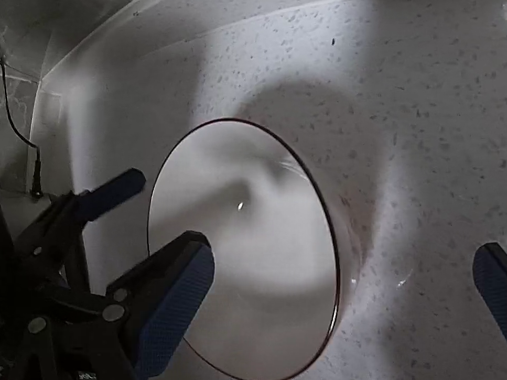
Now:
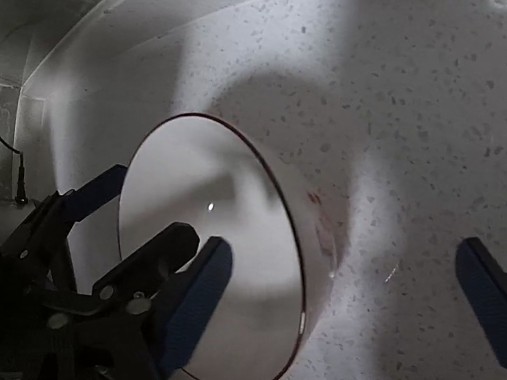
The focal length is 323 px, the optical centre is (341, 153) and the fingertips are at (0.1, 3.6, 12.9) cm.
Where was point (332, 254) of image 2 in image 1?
[358, 255]
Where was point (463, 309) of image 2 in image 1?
[477, 310]
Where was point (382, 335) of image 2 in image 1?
[399, 333]
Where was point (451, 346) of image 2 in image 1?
[463, 344]
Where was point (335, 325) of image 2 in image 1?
[355, 323]
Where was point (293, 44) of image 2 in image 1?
[323, 55]
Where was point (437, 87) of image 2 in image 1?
[458, 102]
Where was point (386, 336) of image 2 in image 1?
[402, 334]
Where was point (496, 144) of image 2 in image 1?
out of view
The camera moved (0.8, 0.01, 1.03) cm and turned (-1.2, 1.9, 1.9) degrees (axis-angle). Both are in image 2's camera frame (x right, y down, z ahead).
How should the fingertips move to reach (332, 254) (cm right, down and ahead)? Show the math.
In image 1: (358, 255)
Lens distortion: too large to triangulate
Depth by eye ~ 13.9 cm
Right of the camera ~ -0.4 cm
Down from the camera ~ 4.5 cm
From the fingertips = (right, down, depth) - fingertips = (-0.4, 4.5, 13.9) - (0.1, 3.6, 12.9) = (-0.5, 0.9, 1.0) cm
Between the fingers? maybe
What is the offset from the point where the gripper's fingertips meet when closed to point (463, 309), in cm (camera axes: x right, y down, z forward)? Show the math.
In image 1: (477, 310)
Lens distortion: too large to triangulate
Depth by eye ~ 12.4 cm
Right of the camera ~ 5.4 cm
Down from the camera ~ 6.9 cm
From the fingertips = (right, down, depth) - fingertips = (5.4, 6.9, 12.4) - (0.1, 3.6, 12.9) = (5.3, 3.3, -0.5) cm
Between the fingers? no
